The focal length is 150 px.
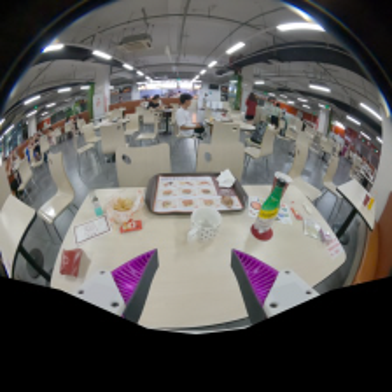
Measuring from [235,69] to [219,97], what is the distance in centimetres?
184.0

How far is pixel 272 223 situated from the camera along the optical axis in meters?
0.48

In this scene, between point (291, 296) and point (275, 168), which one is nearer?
point (291, 296)

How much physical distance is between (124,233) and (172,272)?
215 mm

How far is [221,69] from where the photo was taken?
5.39 metres

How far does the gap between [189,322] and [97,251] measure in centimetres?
35.6

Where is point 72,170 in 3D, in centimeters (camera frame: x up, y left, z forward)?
(52.6, 266.4, 241.1)

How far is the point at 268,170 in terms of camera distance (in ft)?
8.84

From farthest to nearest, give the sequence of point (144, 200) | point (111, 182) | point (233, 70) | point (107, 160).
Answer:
point (233, 70) > point (107, 160) > point (111, 182) > point (144, 200)

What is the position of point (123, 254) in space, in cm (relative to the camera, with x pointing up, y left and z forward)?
(-18.2, 22.6, 40.5)

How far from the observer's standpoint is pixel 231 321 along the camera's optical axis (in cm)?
27.1

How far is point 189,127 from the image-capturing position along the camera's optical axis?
2.30 meters

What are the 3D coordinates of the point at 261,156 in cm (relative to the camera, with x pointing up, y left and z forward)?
(53.6, -89.9, 194.8)

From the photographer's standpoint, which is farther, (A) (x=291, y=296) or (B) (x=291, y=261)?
(B) (x=291, y=261)

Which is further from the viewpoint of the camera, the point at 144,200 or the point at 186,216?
the point at 144,200

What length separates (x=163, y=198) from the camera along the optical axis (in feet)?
2.06

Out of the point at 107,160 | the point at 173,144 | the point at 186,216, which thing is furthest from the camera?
the point at 173,144

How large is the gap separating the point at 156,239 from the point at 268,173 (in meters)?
2.60

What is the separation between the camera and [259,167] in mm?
2773

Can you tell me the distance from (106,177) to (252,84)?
6868mm

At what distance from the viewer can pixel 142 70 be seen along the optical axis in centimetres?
502.9

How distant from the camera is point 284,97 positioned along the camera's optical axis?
5764 mm

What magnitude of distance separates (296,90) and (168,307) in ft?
29.18
